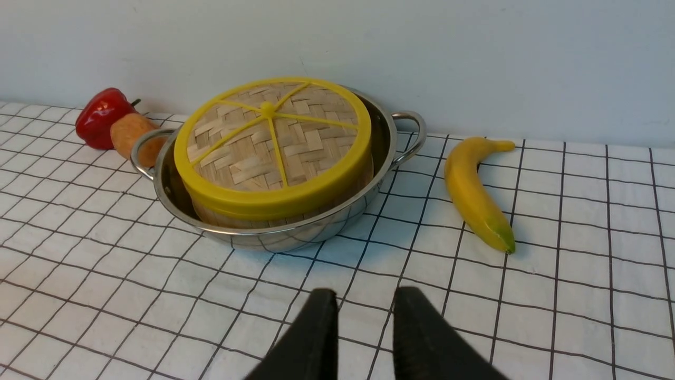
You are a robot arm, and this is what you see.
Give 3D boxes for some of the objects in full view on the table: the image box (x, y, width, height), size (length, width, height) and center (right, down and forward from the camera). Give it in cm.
- yellow banana: [445, 137, 70, 117], [17.5, 7.4, 3.3], [16.0, -0.3, 53.9] cm

